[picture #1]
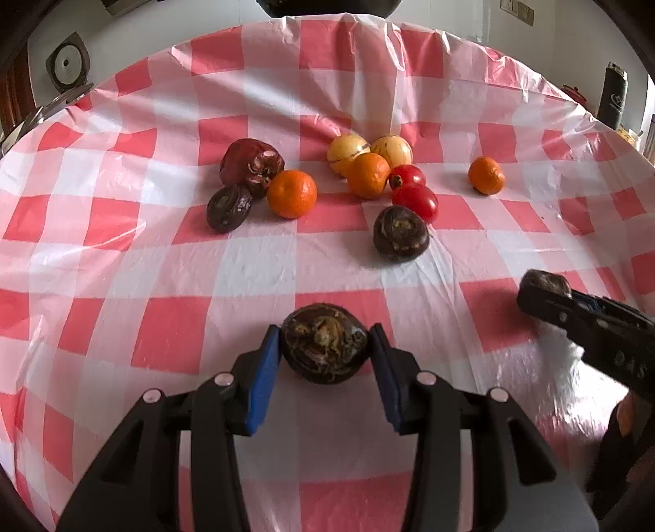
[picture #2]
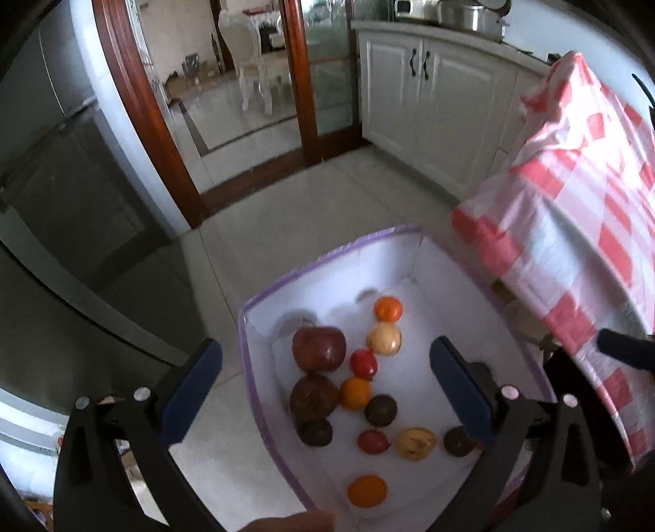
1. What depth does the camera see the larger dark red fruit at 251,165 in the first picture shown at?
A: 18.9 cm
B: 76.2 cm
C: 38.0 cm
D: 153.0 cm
A
